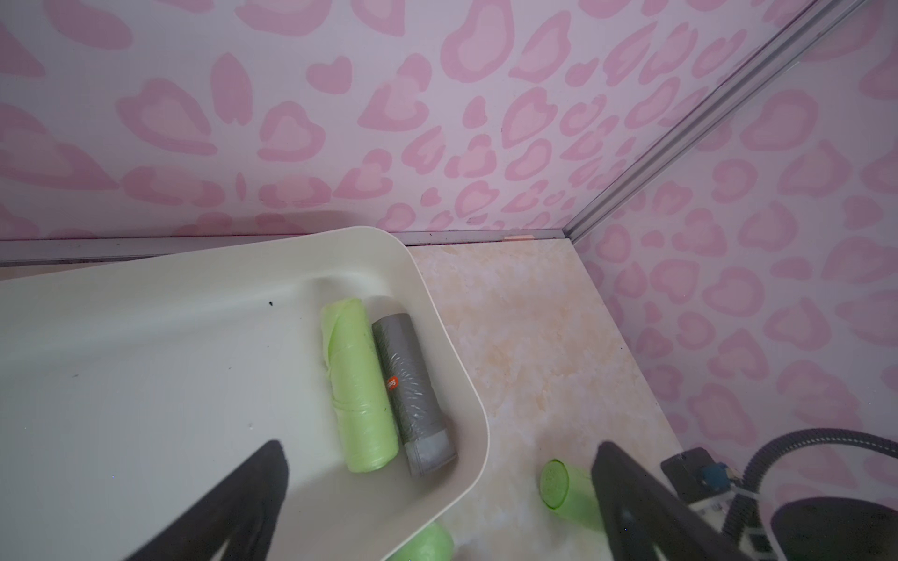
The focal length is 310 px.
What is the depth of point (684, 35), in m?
0.348
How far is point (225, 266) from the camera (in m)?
0.278
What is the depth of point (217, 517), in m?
0.067
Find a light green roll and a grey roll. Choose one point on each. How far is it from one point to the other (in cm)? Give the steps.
Light green roll: pixel (362, 388), depth ≈ 28.3 cm
Grey roll: pixel (411, 388), depth ≈ 31.0 cm
Gap in the image plane ≈ 4.3 cm
Depth gap = 31.0 − 28.3 = 2.7 cm
Distance = √(gap in the image plane² + depth gap²) = √(4.3² + 2.7²) = 5.1 cm
